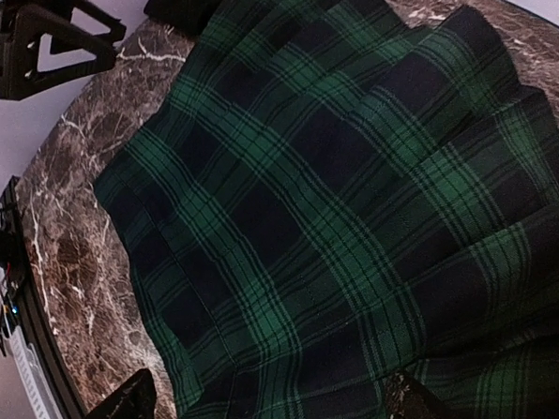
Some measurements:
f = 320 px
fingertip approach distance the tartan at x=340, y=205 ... 15 cm
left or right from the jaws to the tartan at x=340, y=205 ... right
